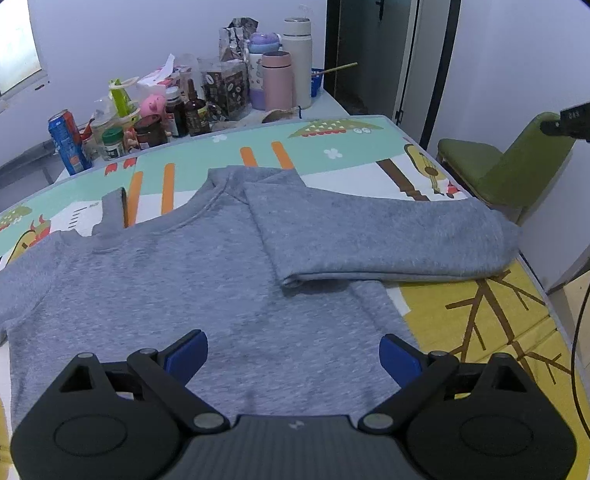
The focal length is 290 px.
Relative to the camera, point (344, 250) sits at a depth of 0.336 meters.
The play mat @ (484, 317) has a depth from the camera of 0.291 meters.
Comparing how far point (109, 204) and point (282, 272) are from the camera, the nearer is point (282, 272).
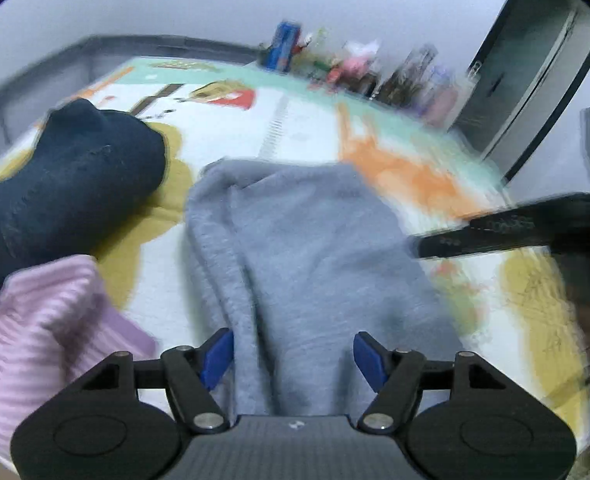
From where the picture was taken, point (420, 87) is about 0.750 meters away.
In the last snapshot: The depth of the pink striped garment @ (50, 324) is 0.116 meters.
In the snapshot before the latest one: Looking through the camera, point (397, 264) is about 0.323 meters away.
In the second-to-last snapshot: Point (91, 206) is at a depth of 0.451 meters.
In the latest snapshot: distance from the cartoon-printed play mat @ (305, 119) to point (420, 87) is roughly 0.495 meters
